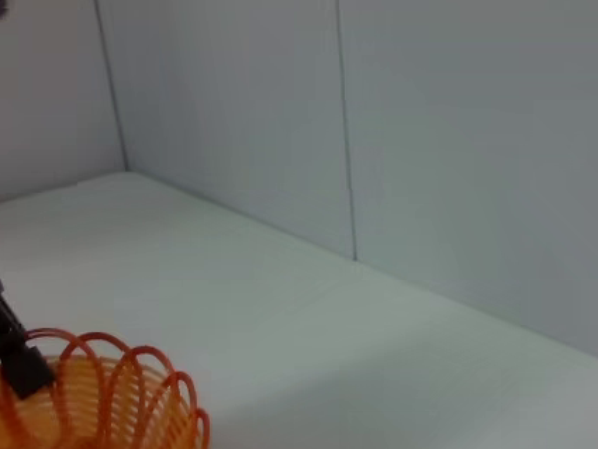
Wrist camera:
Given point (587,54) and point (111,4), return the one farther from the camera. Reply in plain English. Out of point (587,54) and point (111,4), the one further from the camera is point (111,4).
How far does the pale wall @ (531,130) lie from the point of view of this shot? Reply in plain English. Seen from the camera, the pale wall @ (531,130) lies at a depth of 47.1 cm.
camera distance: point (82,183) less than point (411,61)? No.
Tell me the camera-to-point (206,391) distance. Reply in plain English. The depth of point (206,391) is 50.0 cm.
